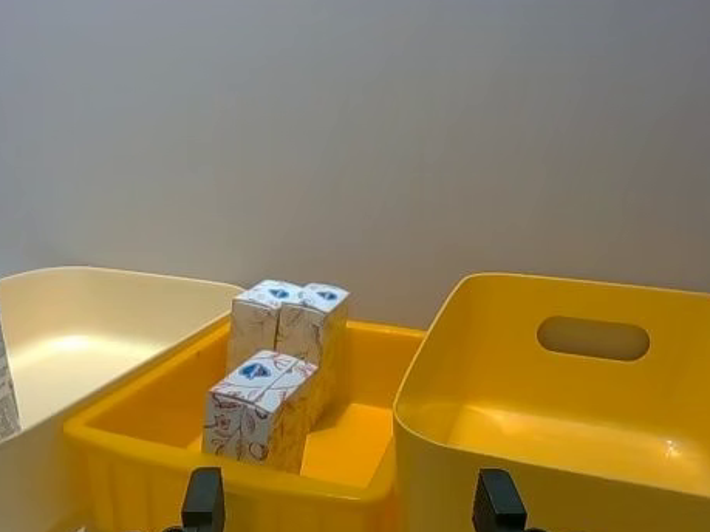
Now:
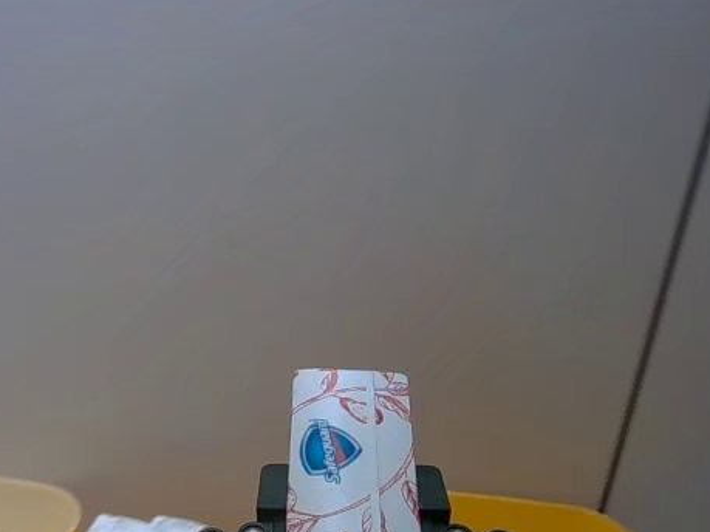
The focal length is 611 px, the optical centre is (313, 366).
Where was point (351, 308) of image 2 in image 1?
[486, 96]
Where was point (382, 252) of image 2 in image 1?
[516, 38]
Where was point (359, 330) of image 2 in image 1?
[493, 117]
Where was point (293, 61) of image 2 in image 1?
out of view
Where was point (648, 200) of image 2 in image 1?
out of view
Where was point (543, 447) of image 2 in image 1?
[676, 229]
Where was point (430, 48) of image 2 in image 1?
out of view
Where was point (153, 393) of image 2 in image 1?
[314, 193]
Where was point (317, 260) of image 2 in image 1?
[456, 52]
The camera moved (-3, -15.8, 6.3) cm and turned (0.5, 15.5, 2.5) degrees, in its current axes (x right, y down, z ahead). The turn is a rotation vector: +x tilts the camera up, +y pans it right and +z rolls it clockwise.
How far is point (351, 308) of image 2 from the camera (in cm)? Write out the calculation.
Same point in image 1: (486, 96)
Lens distortion: small
Without the rotation = (486, 96) rotated by (-0.5, -15.5, -2.5) degrees = (305, 108)
Parallax in y = 108 − 308 = -200 px
Pixels from centre = 108 − 366 = -258 px
Depth = (focal length × move down − pixels from centre × move ahead) ÷ parallax = (611 × (-15.8) − (-258) × 6.3) ÷ (-200) = (-9653.8 − (-1625.4)) ÷ (-200) = -8028.4 ÷ (-200) = 40.1 cm
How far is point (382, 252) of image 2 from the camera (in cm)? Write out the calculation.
Same point in image 1: (516, 38)
Lens distortion: small
Without the rotation = (516, 38) rotated by (-0.5, -15.5, -2.5) degrees = (330, 55)
Parallax in y = 55 − 252 = -197 px
Pixels from centre = 55 − 366 = -311 px
Depth = (focal length × move down − pixels from centre × move ahead) ÷ parallax = (611 × (-15.8) − (-311) × 6.3) ÷ (-197) = (-9653.8 − (-1959.3)) ÷ (-197) = -7694.5 ÷ (-197) = 39.1 cm
